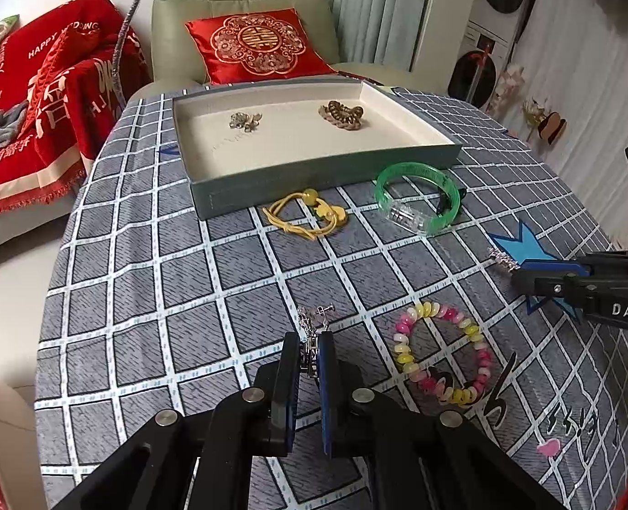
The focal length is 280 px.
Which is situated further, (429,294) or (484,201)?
(484,201)

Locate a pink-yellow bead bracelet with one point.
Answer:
(444, 353)

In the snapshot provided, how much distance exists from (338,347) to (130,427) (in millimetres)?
128

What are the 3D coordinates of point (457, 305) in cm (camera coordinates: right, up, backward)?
(10.1, -3.5, -17.7)

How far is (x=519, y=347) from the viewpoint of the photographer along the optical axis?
6.29 inches

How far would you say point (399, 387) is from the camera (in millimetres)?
139

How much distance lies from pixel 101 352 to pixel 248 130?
0.260 meters

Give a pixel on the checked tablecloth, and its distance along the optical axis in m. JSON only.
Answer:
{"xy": [170, 298], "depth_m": 0.158}

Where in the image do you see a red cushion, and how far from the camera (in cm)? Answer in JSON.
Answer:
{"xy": [257, 45], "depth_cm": 69.8}

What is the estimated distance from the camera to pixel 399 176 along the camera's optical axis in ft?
0.883

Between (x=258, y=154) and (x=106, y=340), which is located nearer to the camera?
(x=106, y=340)

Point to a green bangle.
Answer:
[419, 202]

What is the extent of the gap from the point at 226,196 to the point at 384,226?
12.3cm

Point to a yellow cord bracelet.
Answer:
(307,214)

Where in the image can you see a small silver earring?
[311,352]

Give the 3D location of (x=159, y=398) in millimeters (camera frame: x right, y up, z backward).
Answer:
(-82, -76, -120)

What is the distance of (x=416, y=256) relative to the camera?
0.202 m

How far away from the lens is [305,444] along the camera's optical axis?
0.116 metres

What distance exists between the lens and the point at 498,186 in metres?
0.302

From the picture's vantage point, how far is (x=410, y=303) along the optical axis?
175 millimetres

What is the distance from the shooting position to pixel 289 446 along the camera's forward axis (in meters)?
0.061

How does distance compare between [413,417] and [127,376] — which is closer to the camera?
[413,417]

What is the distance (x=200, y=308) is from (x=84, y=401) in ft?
0.322
